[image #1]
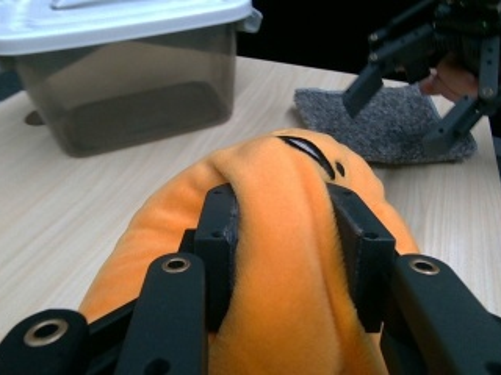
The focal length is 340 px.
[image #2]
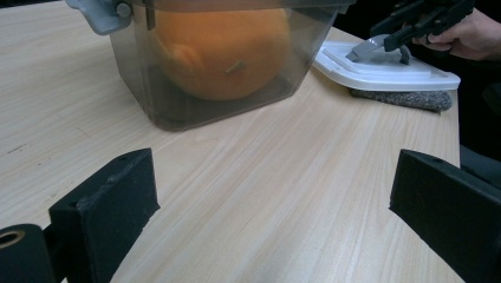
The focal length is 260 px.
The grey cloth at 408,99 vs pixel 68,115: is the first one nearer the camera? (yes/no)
No.
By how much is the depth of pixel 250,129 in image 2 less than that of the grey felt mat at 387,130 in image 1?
8.9 cm.
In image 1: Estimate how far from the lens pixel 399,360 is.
6.7 cm.
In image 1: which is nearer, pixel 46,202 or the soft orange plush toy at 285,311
The soft orange plush toy at 285,311.
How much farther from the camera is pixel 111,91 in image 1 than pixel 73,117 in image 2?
8.7 cm.
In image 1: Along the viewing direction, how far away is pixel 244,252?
8.3 cm.
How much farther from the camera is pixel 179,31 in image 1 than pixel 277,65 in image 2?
4.6 cm.
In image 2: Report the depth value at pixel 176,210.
19.3 cm.
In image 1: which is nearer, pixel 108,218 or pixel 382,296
Pixel 382,296.
